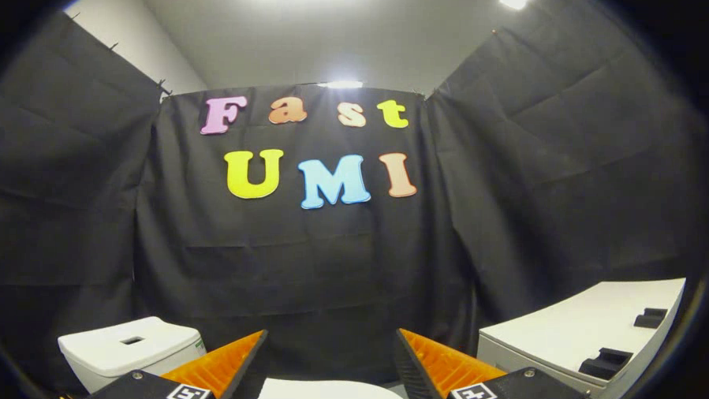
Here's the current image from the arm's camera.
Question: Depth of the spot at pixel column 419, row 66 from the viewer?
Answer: That's 323.4 centimeters.

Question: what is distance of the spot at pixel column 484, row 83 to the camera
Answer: 132.0 centimeters from the camera.

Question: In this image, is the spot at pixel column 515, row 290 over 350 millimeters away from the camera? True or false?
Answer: true

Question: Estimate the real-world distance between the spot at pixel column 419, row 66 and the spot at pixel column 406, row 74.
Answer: Approximately 25.0 centimeters.

